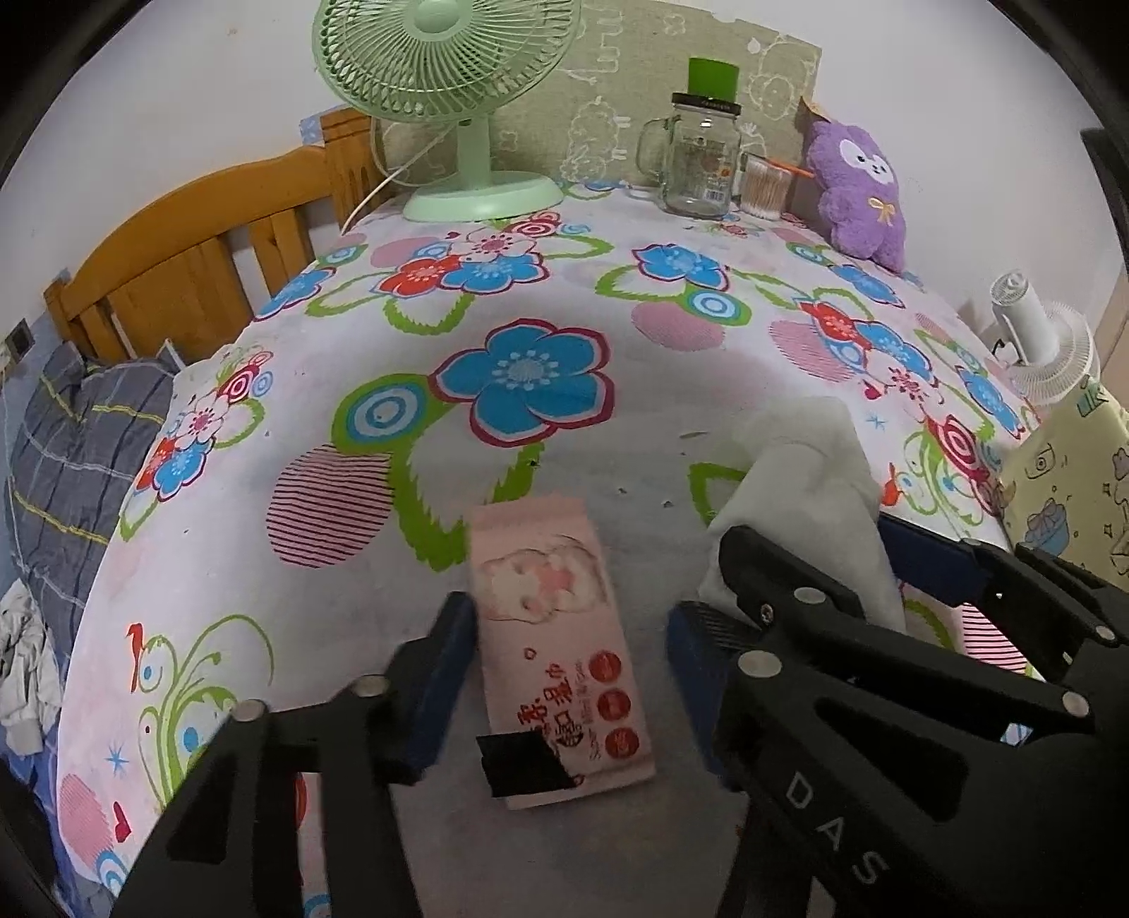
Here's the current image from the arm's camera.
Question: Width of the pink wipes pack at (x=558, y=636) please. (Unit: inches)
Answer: 1.6 in or so.

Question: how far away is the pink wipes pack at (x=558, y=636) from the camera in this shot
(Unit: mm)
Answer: Depth: 113 mm.

